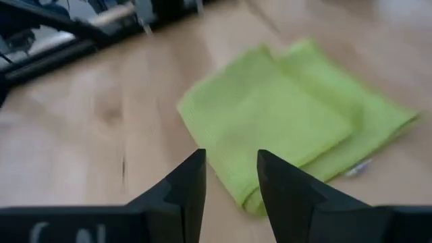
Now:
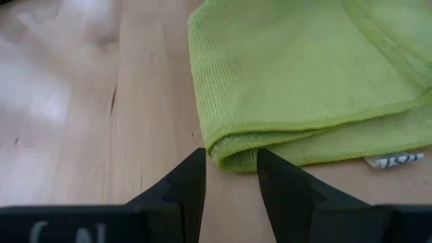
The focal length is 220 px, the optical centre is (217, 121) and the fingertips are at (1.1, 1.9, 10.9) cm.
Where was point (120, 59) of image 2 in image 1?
[124, 132]
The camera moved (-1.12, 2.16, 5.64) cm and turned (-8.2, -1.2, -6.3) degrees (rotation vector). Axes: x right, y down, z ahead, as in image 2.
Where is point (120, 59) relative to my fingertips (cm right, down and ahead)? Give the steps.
Same point in image 1: (124, 132)
Lens distortion: small
Without the rotation = (124, 132) rotated by (8.2, 1.2, 6.3) degrees = (130, 91)
Parallax in y = 91 - 59 = 32 px
Pixels from centre = 91 - 121 = -30 px
Depth = (focal length * move down - pixels from centre * move ahead) / parallax = (220 * 2.16 - (-30) * 5.64) / 32 = (475.2 - (-169.2)) / 32 = 644.4 / 32 = 20.1 cm
Right of the camera = (x - centre x) * depth / focal length = (120 - 217) * 20.1 / 220 = -8.9 cm
Down from the camera = (y - centre y) * depth / focal length = (59 - 121) * 20.1 / 220 = -5.7 cm
Offset = (right, down, depth) - fingertips = (-8.9, -5.7, 20.1) - (1.1, 1.9, 10.9) = (-10.0, -7.6, 9.2) cm
If I closed now, would that point be between the fingertips? no
